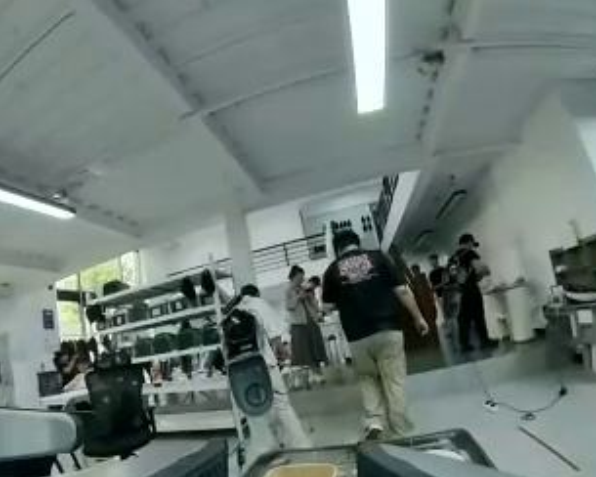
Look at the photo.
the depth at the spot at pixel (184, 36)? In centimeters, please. Approximately 172.7 cm.
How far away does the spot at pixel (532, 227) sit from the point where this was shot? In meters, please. Approximately 3.253 m.
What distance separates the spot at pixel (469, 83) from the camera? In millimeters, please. Approximately 2530 mm.
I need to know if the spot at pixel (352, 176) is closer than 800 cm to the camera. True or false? True.
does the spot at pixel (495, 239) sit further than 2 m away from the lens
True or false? True.
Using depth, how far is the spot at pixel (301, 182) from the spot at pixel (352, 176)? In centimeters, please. Approximately 60.6 cm.
